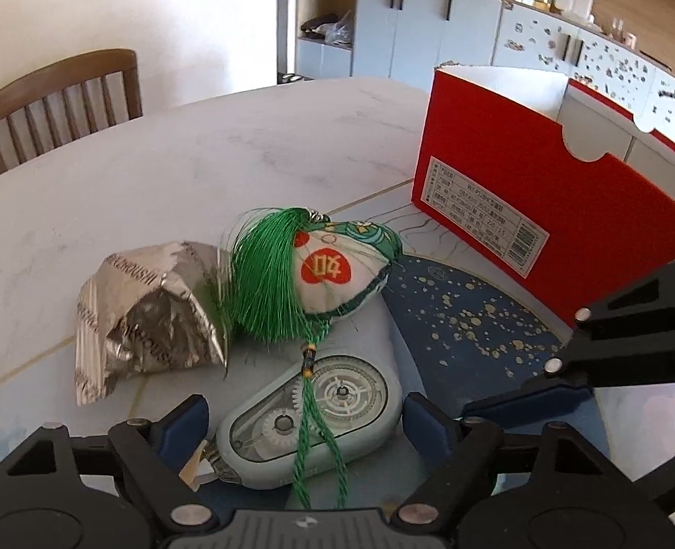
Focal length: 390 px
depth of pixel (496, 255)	251 mm
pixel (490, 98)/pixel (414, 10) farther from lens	pixel (414, 10)
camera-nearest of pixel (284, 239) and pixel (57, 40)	pixel (284, 239)
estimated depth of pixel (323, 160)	337 mm
